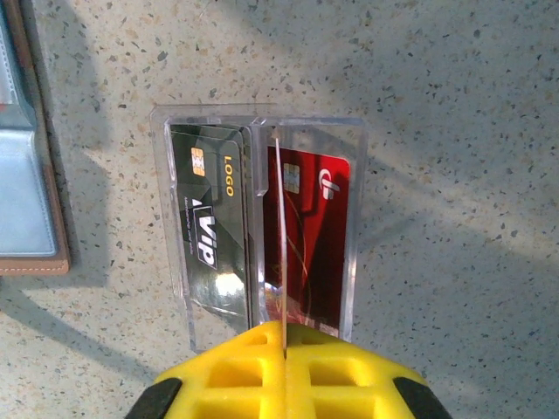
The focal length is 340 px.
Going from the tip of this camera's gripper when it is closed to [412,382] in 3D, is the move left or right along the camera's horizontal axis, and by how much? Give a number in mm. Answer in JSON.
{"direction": "right", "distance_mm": 22}

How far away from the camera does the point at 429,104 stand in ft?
0.542

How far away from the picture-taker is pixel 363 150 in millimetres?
171

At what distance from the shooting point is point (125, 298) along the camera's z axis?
0.193m

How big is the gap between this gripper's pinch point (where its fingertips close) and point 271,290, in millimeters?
42

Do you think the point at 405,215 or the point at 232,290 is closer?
the point at 232,290

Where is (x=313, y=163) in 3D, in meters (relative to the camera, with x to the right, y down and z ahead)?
(0.011, -0.017, 0.121)

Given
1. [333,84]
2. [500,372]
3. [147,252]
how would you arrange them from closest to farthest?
[333,84]
[147,252]
[500,372]

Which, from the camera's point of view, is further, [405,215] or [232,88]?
[405,215]

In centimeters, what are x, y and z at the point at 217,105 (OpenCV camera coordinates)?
(-2.9, -5.1, 16.0)

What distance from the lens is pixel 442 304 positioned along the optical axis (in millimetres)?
207

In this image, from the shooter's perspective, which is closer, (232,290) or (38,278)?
(232,290)

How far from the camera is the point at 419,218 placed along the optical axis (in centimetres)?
18.6

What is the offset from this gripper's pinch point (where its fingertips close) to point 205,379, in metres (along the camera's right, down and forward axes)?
(-0.015, -0.004, -0.030)

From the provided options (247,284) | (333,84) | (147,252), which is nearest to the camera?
(247,284)

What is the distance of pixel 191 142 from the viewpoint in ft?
0.453

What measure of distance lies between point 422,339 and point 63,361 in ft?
0.731

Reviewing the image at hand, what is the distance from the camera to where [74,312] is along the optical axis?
19.4cm

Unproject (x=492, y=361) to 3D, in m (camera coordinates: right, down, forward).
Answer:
(0.142, 0.100, 0.227)

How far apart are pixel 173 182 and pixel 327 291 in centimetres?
9.0

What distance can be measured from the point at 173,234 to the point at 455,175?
0.152 meters

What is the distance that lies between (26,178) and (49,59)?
0.054m

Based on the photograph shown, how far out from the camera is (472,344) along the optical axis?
22.0 centimetres

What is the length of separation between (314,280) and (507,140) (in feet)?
0.417

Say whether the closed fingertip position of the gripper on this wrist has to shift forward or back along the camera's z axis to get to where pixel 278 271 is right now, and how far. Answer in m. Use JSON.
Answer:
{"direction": "forward", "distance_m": 0.037}

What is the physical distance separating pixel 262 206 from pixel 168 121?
67 mm

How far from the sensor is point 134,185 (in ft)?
0.560
